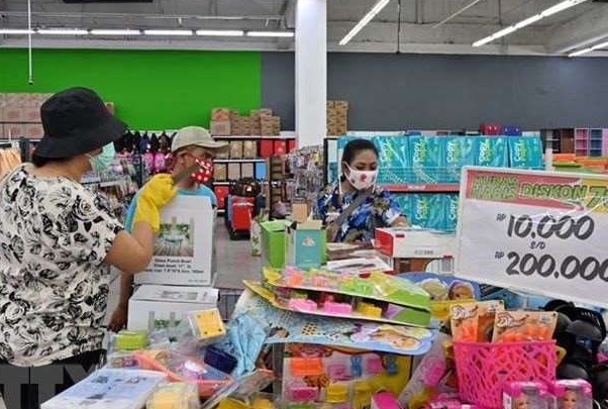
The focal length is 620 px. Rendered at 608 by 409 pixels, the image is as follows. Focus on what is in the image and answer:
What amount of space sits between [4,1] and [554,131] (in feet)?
49.4

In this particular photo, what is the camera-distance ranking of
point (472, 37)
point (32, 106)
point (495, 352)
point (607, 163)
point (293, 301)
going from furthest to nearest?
point (472, 37), point (32, 106), point (607, 163), point (293, 301), point (495, 352)

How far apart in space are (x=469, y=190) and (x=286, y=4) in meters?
14.1

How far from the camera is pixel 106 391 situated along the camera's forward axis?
52.7 inches

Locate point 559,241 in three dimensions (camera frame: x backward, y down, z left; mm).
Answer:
(-1590, 96, -652)

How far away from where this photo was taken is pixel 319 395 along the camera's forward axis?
5.05ft

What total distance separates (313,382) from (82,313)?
0.79 m

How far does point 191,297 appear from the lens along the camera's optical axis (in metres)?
1.99

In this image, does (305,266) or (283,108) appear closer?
(305,266)

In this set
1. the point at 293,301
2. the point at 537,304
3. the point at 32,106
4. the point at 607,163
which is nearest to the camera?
the point at 293,301

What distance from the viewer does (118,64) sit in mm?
16695

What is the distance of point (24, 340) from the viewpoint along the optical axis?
1.82 m

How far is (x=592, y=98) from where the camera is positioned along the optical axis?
18323 mm

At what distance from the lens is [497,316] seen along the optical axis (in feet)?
4.83

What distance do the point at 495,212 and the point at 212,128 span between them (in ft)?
47.4

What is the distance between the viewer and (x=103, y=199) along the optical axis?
1.89 metres

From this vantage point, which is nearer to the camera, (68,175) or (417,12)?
(68,175)

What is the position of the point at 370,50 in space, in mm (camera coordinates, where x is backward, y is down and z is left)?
(-17050, -4213, -1815)

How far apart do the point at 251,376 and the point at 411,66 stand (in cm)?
1680

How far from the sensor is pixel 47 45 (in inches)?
640

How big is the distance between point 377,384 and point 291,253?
28.1 inches

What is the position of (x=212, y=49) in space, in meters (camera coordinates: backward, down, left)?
(-16.94, -4.23, 2.50)

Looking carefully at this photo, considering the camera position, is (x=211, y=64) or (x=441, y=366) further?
(x=211, y=64)
